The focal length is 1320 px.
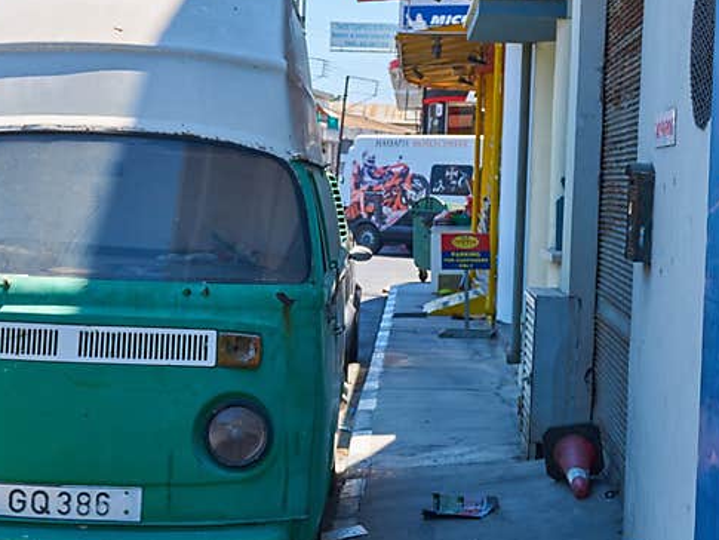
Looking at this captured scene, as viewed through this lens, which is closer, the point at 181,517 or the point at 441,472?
the point at 181,517

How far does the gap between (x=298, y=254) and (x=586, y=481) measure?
2.59 meters

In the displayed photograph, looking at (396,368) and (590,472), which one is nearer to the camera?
(590,472)

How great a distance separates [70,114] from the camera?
572cm

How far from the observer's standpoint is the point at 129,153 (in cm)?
559

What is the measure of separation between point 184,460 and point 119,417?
0.29m

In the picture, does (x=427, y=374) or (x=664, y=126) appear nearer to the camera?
(x=664, y=126)

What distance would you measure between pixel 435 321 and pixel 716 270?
13.4m

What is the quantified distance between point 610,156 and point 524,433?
2.09 meters

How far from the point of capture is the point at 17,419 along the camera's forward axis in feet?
16.3

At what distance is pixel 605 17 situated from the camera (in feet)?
27.0

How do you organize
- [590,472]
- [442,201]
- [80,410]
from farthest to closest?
1. [442,201]
2. [590,472]
3. [80,410]

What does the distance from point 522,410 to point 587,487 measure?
6.56 ft

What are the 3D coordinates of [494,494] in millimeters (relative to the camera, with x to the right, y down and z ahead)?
(776, 1292, 7591)

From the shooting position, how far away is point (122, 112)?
5.72 meters

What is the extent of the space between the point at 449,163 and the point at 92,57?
27084mm

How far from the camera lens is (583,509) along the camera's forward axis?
277 inches

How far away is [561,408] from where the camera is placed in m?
8.40

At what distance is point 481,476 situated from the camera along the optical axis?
26.8 ft

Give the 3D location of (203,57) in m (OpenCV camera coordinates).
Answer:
(-0.70, -0.96, 5.96)

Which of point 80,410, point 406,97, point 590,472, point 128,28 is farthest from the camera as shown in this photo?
point 406,97

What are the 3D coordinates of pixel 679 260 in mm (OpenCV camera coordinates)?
(1223, -37, 5011)

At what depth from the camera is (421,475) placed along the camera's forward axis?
8.38 metres
